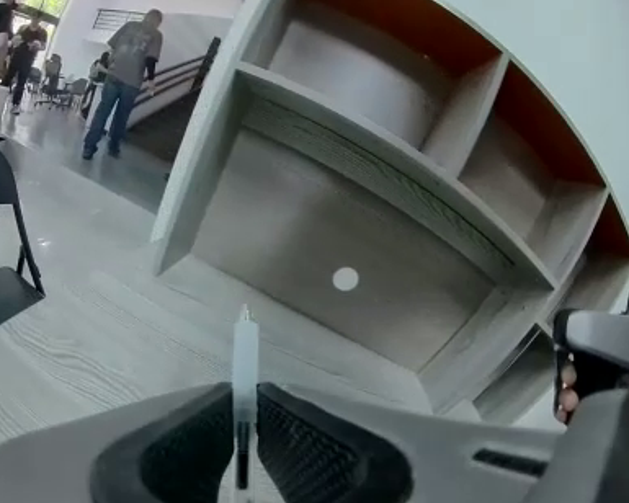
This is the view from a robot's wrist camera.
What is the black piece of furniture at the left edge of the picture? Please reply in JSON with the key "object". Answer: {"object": "chair"}
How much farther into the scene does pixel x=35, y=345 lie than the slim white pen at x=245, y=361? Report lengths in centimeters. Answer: about 3.6 centimeters
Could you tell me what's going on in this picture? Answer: A gripper with dark pads holds a slim white pen in front of an open wooden shelf unit, with people and chairs in a bright room behind.
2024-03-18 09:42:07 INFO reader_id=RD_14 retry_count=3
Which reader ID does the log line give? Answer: RD_14
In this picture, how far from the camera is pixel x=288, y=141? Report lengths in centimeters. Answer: about 40.9 centimeters
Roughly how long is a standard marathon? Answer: A standard marathon is about 42.2 kilometres long.
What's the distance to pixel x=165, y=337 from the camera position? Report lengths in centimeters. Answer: about 25.9 centimeters
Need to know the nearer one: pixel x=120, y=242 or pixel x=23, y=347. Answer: pixel x=23, y=347
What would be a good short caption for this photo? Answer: A gripper holds a pen near an open shelf unit.
